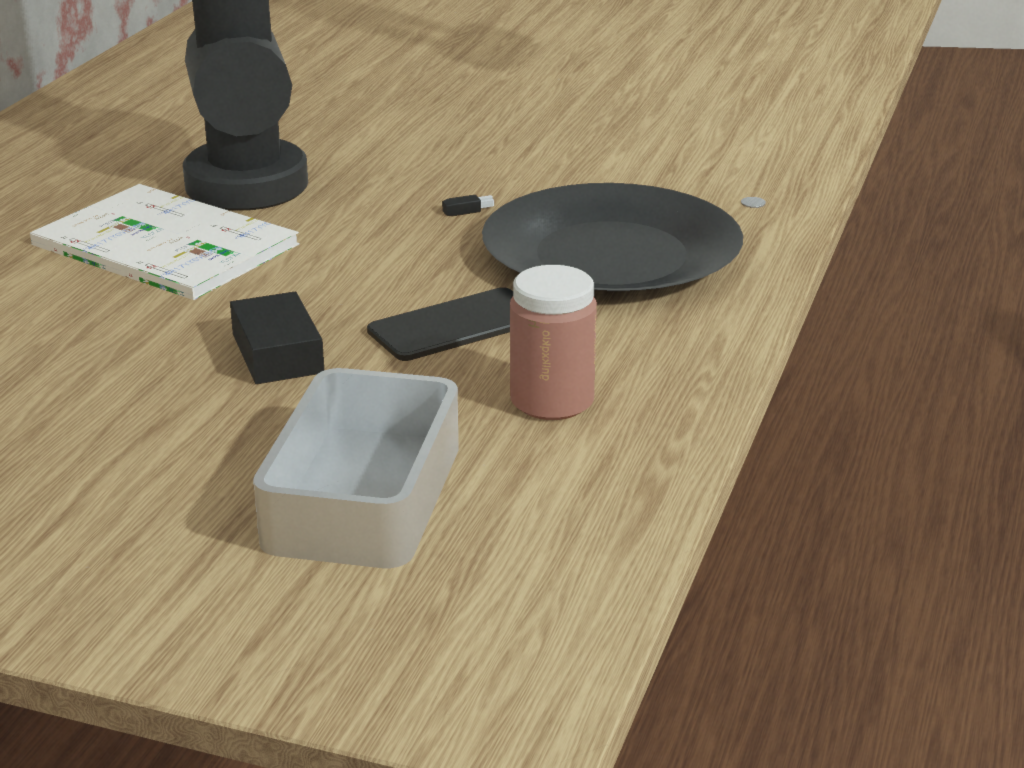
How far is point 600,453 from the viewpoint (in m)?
1.35

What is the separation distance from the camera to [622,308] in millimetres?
1570

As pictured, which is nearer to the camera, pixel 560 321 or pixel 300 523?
pixel 300 523

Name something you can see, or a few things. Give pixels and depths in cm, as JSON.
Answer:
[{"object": "phone", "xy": [444, 325], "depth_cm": 152.3}, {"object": "book", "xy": [165, 240], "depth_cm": 167.2}]

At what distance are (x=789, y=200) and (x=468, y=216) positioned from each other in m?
0.34

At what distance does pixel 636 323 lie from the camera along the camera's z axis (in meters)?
1.54

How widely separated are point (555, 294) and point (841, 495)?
54.83 inches

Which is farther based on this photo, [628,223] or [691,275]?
[628,223]

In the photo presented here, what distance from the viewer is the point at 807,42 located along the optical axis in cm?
224.9

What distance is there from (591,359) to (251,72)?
547 millimetres

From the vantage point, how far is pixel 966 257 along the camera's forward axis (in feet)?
11.10

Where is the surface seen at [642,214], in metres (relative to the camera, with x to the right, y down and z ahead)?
(0.133, -0.173, 1.737)

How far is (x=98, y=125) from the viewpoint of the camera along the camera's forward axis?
1.99 m

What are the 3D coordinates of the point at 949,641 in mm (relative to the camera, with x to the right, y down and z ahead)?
(595, 350, 2312)

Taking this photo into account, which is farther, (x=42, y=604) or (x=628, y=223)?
(x=628, y=223)

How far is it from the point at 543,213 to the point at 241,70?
335 mm

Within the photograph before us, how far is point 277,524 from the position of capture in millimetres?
1212

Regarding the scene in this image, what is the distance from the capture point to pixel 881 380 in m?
2.95
